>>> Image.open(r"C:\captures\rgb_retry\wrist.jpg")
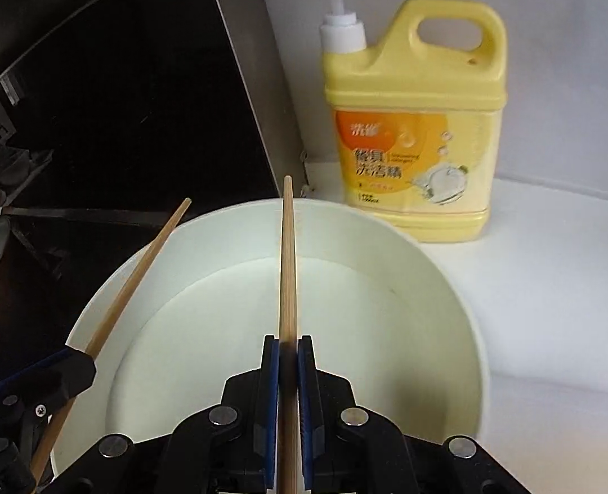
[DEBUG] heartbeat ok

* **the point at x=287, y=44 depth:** 0.30 m
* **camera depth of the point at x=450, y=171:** 0.25 m
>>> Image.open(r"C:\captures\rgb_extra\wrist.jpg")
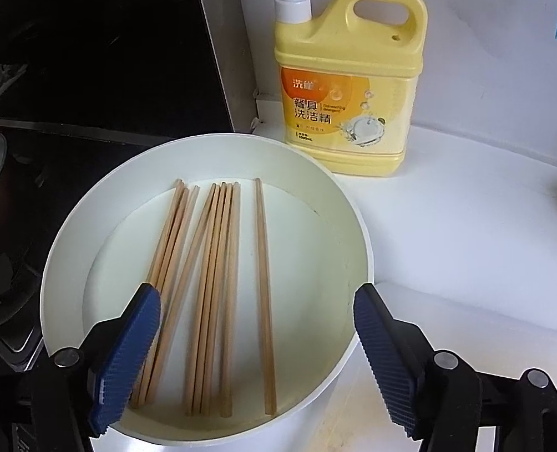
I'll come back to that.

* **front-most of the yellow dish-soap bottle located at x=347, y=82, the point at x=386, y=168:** The yellow dish-soap bottle located at x=347, y=82
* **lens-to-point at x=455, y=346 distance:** 0.26 m
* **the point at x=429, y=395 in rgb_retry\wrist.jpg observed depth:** 0.20 m
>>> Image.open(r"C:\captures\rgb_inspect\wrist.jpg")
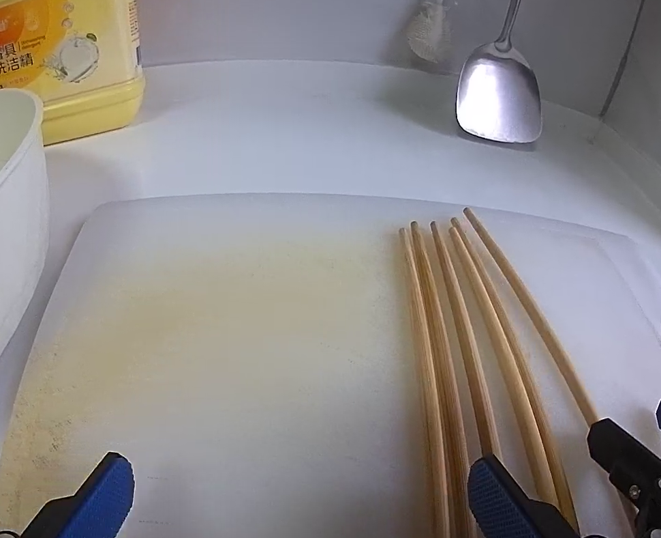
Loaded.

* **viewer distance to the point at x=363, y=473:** 0.13 m
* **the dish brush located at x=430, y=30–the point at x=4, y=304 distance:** 0.41 m
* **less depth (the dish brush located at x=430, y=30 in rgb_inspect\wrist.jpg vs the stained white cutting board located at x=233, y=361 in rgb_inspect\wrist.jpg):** The stained white cutting board
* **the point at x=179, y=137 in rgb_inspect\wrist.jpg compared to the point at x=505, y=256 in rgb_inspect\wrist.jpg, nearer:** The point at x=505, y=256 in rgb_inspect\wrist.jpg
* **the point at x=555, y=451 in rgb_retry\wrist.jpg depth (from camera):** 0.16 m
